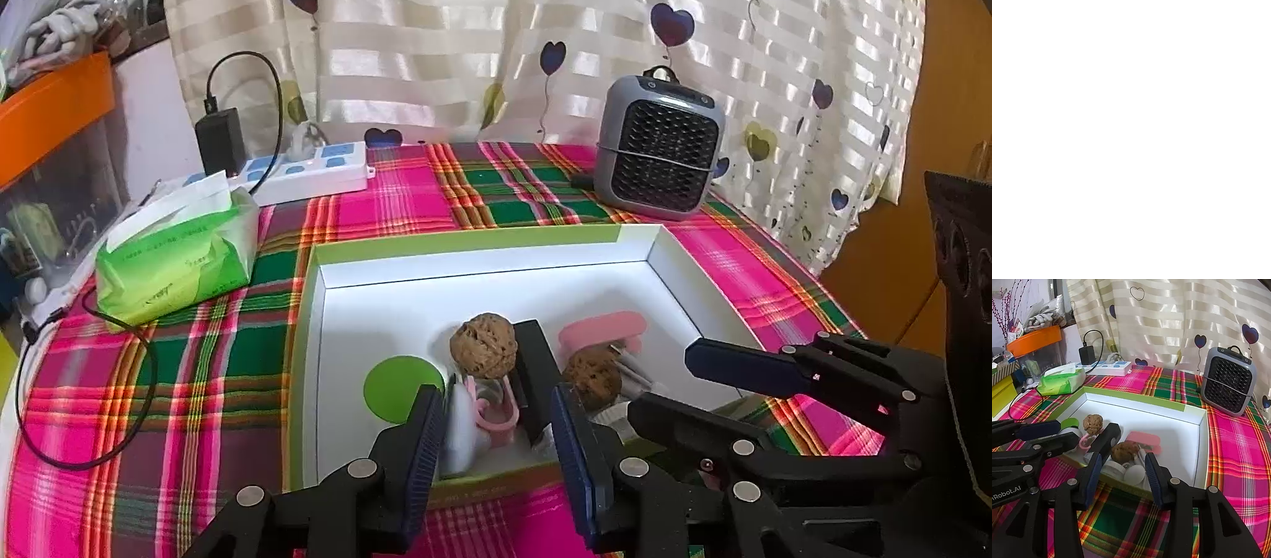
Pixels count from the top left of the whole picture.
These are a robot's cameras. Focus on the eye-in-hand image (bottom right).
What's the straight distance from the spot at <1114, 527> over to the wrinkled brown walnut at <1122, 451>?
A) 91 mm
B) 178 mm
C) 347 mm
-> A
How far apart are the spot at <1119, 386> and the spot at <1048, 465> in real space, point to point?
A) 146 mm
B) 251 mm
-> B
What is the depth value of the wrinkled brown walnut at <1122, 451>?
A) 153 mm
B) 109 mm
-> A
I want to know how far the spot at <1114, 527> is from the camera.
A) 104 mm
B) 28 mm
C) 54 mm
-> A
